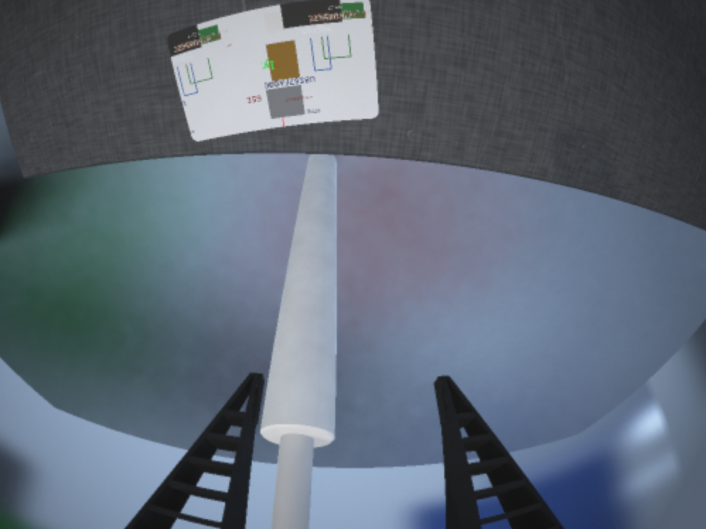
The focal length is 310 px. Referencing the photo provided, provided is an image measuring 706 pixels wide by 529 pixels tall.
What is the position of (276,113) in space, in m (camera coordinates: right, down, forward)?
(-0.032, -0.065, 0.121)

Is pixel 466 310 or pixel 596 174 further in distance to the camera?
pixel 466 310

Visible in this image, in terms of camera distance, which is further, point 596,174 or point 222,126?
point 596,174

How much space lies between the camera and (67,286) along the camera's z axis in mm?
1260

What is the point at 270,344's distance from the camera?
157.6 centimetres

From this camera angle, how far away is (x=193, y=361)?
1710 millimetres

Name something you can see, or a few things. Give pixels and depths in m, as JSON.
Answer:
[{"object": "card", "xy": [278, 67], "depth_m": 0.108}]

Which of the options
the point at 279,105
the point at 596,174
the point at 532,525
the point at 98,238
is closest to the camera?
the point at 532,525

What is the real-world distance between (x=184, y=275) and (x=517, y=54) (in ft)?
4.60

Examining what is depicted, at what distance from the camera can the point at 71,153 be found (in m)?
0.12

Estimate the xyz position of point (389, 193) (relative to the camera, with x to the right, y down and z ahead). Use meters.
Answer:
(0.127, -0.240, 1.033)

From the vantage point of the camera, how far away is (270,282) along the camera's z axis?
1.28m

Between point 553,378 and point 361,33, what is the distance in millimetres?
2800

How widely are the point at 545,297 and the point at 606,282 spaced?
0.45m

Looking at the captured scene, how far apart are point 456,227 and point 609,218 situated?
81.8 centimetres

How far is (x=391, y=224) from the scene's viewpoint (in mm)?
1116

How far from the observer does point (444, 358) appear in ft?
5.67

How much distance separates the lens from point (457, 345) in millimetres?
1648
